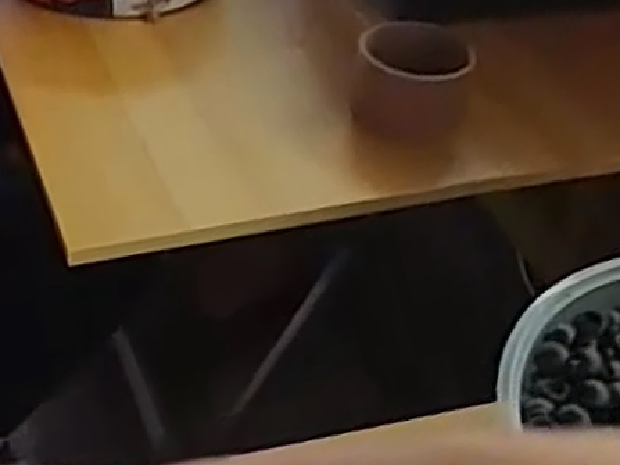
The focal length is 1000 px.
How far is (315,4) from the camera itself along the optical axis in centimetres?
111.7

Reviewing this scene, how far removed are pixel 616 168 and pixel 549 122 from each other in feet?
0.237

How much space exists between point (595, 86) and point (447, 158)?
18.1 cm

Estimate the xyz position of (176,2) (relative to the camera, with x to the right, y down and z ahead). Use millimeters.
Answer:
(-113, -195, 856)

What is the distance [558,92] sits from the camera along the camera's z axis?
818 mm

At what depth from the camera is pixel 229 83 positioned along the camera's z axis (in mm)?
745

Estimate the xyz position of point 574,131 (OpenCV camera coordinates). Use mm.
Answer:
(206, -78, 793)

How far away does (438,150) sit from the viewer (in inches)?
28.93

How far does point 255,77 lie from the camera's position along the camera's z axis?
0.746 metres

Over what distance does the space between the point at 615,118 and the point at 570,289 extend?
14.98 inches

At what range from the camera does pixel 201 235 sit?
623 mm

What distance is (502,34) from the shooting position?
847mm

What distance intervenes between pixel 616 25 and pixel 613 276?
0.473 meters

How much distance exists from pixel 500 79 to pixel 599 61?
10.2 centimetres

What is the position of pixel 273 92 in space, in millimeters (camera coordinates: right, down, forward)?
(-27, -103, 741)

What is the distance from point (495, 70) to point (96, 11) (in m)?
0.332

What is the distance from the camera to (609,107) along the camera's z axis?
0.815 m

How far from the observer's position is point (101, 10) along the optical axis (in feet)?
2.756
